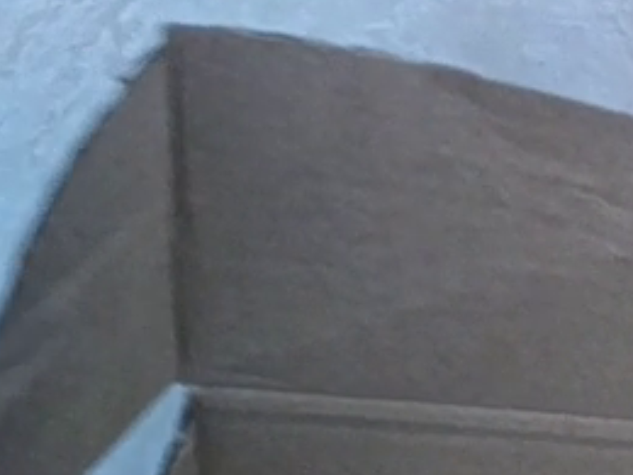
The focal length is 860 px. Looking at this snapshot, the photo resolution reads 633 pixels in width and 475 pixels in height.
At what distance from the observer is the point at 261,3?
0.400m

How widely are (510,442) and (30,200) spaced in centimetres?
23.3

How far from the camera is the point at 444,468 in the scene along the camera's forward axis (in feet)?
0.443

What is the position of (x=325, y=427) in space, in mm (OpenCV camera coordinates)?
(2, 29, 129)

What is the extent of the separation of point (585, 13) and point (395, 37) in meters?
0.110

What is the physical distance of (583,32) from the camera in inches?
16.19

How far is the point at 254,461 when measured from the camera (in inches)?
5.36

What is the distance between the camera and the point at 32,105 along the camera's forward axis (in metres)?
0.346

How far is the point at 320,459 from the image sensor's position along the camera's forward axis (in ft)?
0.443

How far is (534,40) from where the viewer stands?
40.3cm

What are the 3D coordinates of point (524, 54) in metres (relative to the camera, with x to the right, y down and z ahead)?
(0.098, -0.086, 0.393)

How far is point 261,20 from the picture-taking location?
1.286 ft

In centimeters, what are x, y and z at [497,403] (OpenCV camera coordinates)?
(2.7, 2.4, 12.4)

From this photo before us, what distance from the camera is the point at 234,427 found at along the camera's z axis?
13.0 centimetres
